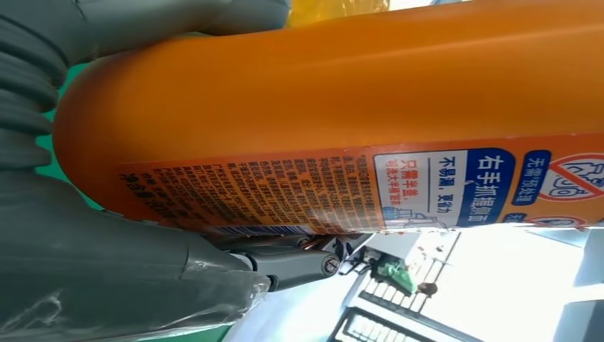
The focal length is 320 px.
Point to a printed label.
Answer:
[322, 192]

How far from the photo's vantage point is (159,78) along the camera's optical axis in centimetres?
8.7

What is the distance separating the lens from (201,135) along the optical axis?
8.7 cm

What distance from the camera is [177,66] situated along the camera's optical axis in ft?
0.284

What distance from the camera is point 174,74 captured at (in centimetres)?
8.7

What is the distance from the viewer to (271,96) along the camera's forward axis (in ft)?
0.268

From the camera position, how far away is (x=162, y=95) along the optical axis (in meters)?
0.087

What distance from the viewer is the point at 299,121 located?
82 mm

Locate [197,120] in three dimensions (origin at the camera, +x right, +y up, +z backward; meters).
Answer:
(-0.028, 0.013, -0.087)

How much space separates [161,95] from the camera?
8.7 cm

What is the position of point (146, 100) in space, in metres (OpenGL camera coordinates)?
(-0.043, 0.019, -0.088)
